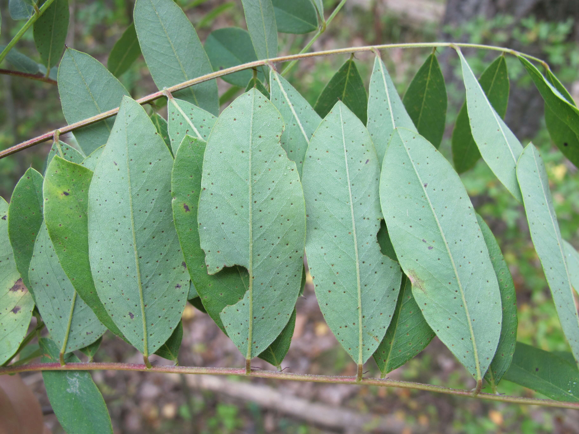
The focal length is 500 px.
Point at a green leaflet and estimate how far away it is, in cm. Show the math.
Position in the image: (253, 218)
Endpoints: (244, 93), (260, 350)
Span in the image = √((260 - 244)² + (350 - 93)²) = 257 px
Actual span ≈ 4.7 cm
Depth = focal length × actual span / span in the image = 500 × 4.7 / 257 = 9.1 cm
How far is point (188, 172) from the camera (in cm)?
9.1
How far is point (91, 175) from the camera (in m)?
0.093
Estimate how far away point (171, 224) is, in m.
0.095
